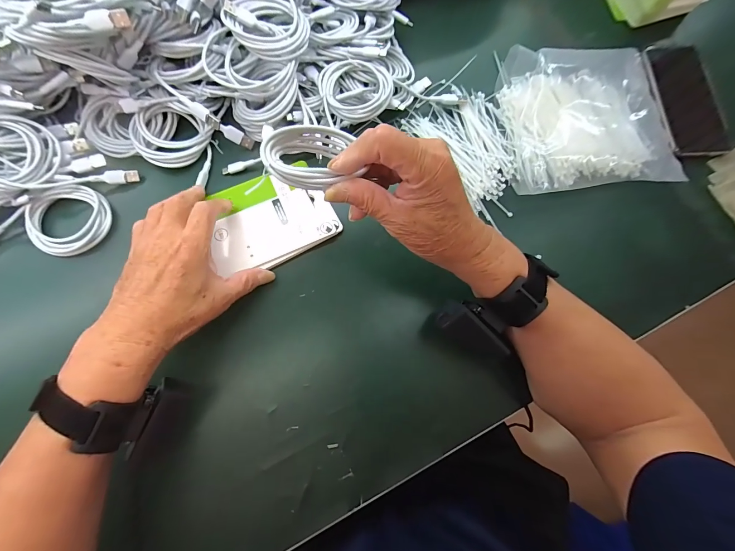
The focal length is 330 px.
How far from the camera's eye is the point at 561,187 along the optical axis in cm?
36.9

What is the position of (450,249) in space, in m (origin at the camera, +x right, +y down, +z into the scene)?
(0.065, -0.021, 0.255)

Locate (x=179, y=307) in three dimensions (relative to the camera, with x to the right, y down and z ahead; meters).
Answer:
(-0.158, 0.026, 0.274)

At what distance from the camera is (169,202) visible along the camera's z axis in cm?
31.2

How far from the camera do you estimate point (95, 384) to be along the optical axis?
23.8 cm

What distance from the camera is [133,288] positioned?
26.7cm

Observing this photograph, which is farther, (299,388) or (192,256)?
(299,388)

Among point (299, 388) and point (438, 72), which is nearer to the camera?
point (299, 388)

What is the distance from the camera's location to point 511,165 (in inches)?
14.84

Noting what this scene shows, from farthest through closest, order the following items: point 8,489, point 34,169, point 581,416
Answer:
point 34,169
point 581,416
point 8,489

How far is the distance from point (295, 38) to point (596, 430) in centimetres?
47.7

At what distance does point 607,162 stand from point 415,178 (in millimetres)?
288

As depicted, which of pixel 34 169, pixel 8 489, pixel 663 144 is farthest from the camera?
pixel 663 144

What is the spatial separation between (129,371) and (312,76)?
0.356 meters

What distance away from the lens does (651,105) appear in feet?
1.250

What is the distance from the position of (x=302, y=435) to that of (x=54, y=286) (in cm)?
42.0

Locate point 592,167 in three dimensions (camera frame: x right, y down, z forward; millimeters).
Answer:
(256, -123, 370)

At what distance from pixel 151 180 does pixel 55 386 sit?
0.239 m

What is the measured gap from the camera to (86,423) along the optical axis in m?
0.230

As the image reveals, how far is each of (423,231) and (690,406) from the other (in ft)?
0.853

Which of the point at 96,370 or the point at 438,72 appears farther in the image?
the point at 438,72

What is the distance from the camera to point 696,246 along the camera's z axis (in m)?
0.371

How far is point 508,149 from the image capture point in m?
0.387
